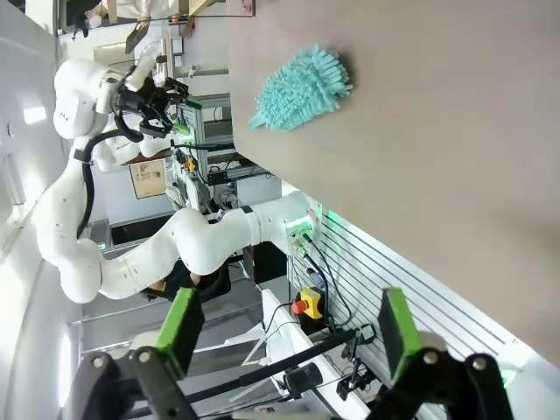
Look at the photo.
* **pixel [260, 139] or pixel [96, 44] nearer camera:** pixel [260, 139]
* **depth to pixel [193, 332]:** 12.3 centimeters
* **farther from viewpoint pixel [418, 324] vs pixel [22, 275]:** pixel [22, 275]
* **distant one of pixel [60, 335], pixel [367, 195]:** pixel [60, 335]
